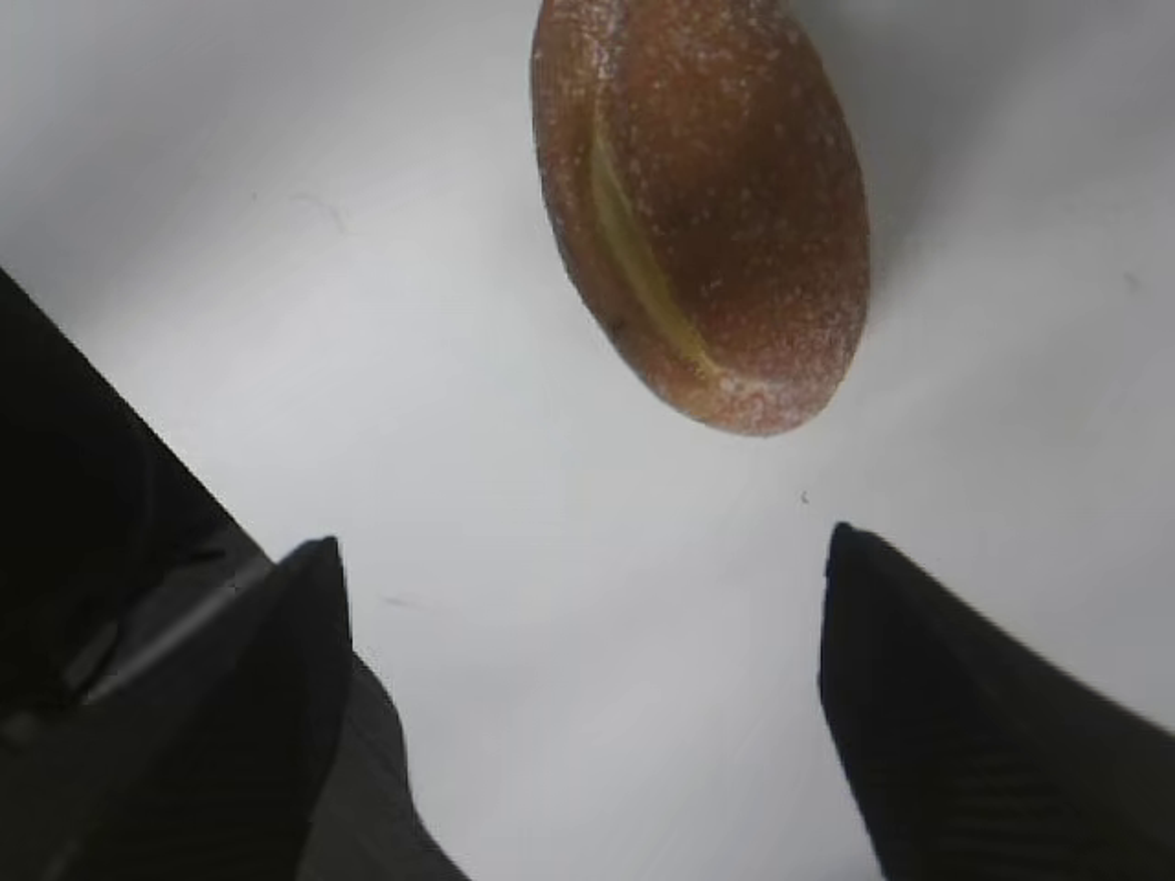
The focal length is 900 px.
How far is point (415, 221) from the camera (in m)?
0.23
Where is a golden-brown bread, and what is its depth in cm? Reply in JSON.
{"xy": [704, 191], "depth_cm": 16.8}
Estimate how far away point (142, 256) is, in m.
0.24
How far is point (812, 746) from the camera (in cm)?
28.0
